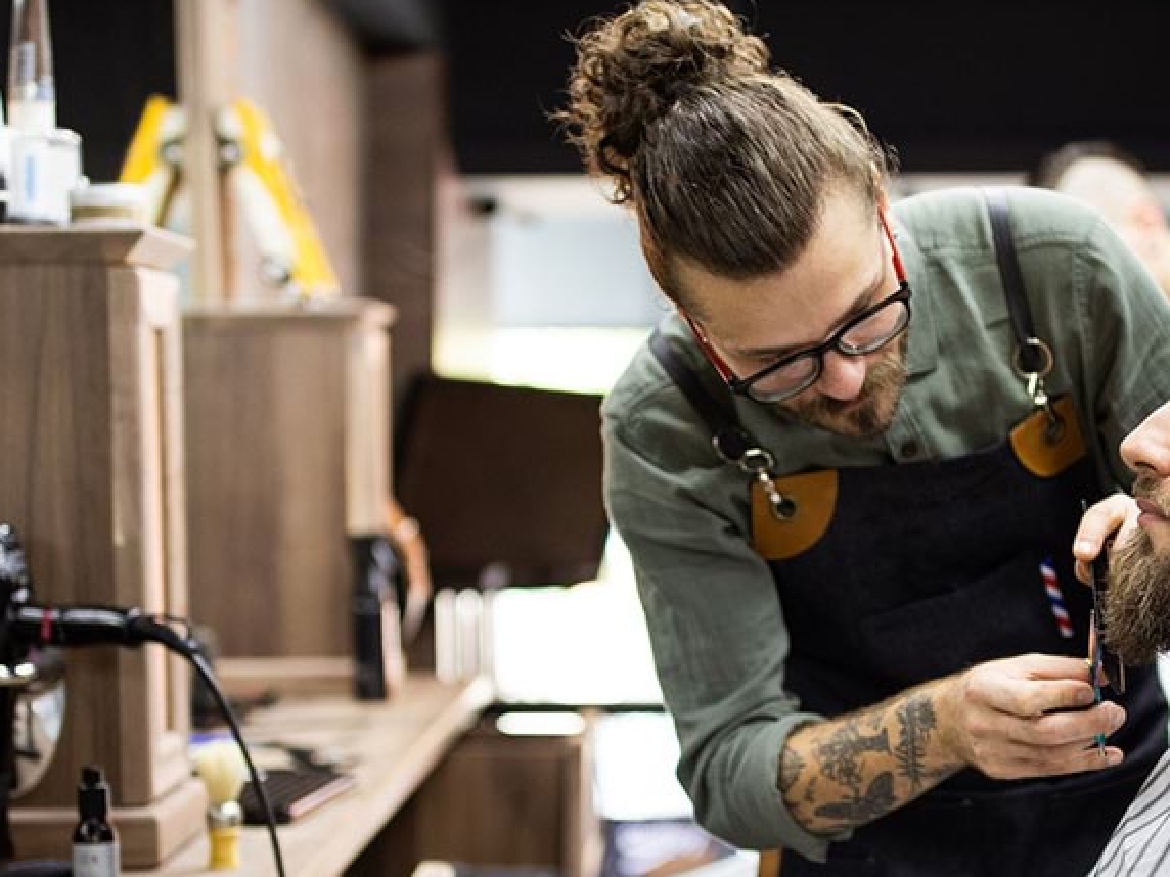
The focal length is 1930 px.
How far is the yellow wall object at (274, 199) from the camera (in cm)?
329.9
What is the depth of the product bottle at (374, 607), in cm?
320.5
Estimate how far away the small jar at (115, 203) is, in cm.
193.5
